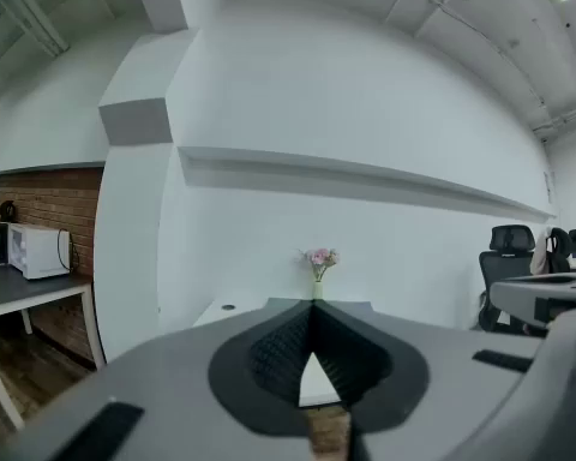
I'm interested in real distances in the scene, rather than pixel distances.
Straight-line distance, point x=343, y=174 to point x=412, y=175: 15.1 inches.
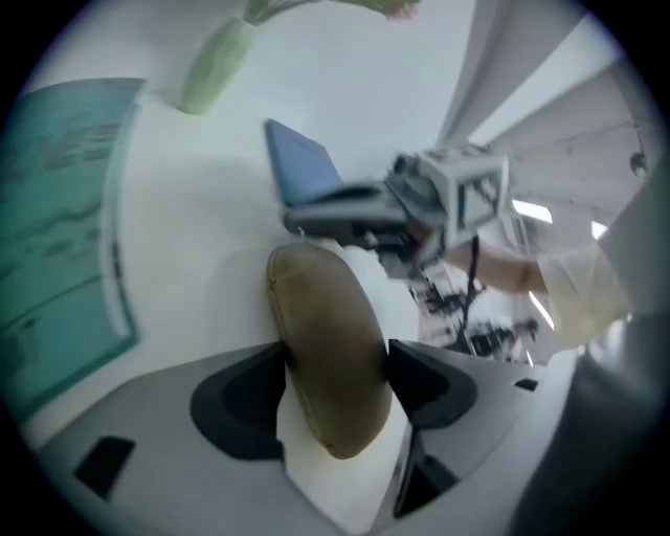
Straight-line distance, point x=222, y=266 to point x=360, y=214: 4.3 inches.
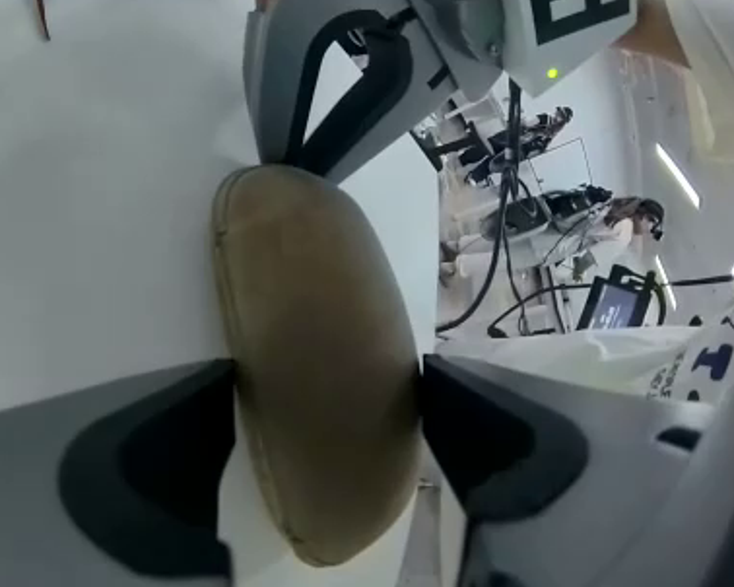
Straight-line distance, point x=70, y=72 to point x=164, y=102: 1.7 inches.
